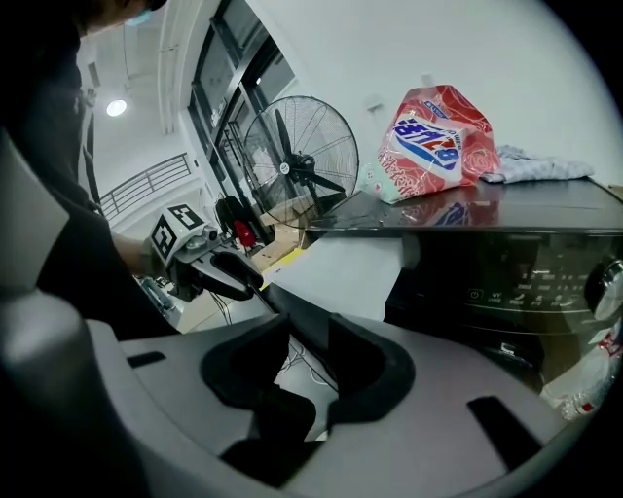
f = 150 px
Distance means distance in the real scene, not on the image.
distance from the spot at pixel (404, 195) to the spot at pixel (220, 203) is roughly 334.2 centimetres
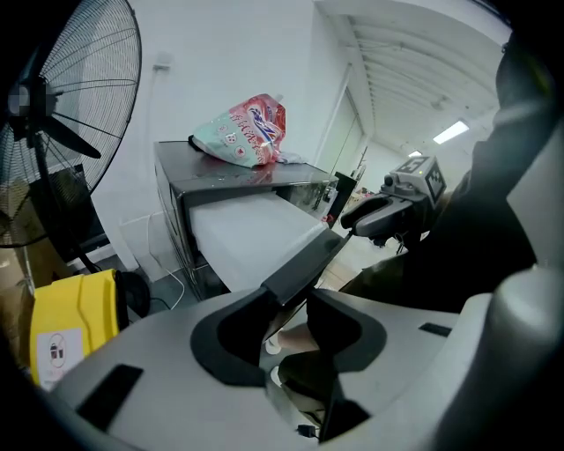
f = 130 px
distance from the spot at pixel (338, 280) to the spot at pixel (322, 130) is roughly 215.5 centimetres
